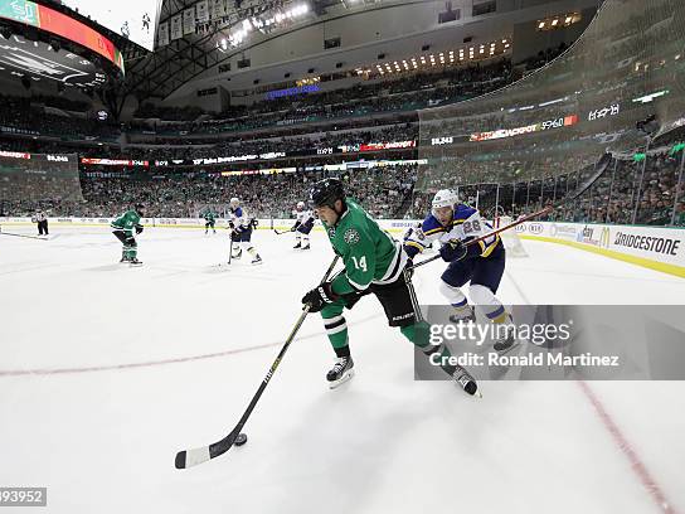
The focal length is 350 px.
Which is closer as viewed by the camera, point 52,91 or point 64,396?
point 64,396

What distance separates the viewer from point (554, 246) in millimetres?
10304

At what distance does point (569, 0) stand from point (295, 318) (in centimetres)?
2721

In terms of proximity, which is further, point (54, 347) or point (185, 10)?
point (185, 10)

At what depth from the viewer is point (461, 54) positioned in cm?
2607

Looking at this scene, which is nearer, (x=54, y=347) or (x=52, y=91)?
(x=54, y=347)

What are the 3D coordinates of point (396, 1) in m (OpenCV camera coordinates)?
(3.67, -17.46, 23.63)

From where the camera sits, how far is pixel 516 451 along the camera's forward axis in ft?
5.56

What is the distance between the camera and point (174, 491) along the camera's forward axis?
151cm

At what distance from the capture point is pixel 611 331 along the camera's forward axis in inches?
129

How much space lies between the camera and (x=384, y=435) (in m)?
1.85

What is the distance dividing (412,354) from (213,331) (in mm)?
1950

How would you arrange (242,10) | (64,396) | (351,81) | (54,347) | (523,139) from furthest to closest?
(351,81) → (242,10) → (523,139) → (54,347) → (64,396)

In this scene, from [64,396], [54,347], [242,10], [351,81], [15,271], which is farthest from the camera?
[351,81]

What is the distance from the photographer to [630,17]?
19.3ft

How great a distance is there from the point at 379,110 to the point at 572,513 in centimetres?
2920

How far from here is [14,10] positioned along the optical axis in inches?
579

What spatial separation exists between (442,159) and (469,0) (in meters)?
17.3

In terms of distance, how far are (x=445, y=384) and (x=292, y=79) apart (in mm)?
34444

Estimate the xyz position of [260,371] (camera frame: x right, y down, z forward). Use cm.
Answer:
(-62, 86, 262)

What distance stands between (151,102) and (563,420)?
42.9 meters

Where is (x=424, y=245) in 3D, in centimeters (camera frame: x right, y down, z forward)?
(69, -10, 288)

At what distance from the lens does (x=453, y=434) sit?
1.83 metres
